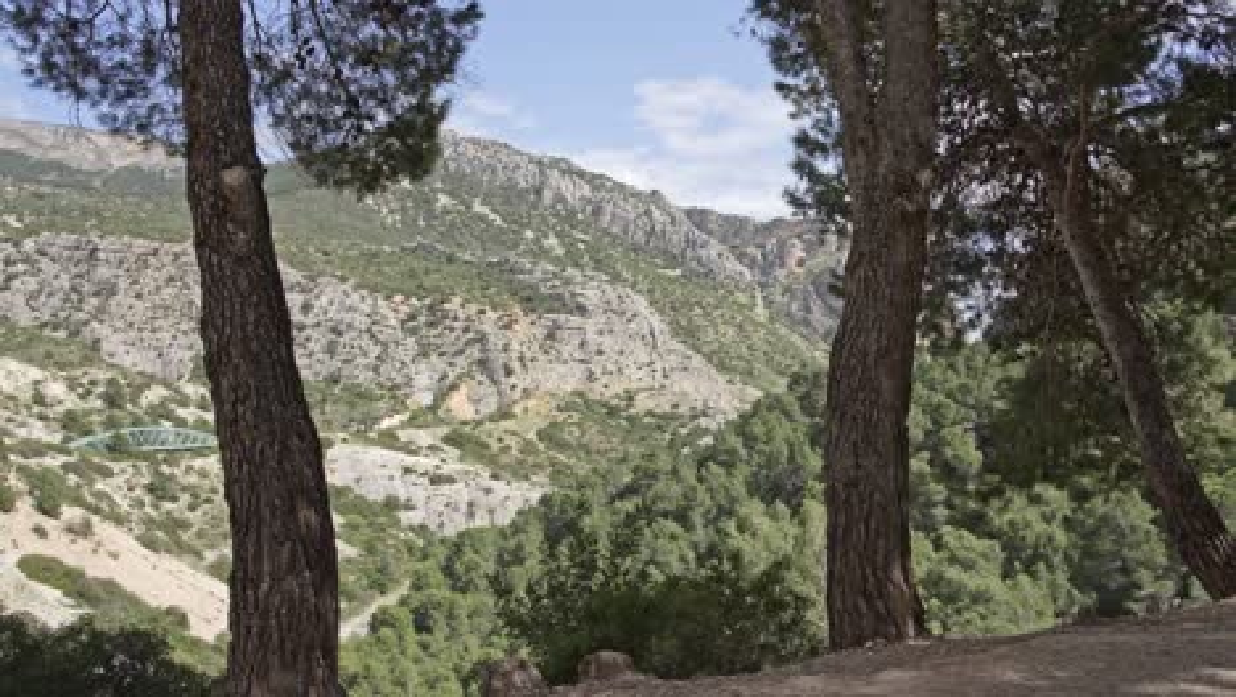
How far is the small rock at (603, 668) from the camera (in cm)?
477.7
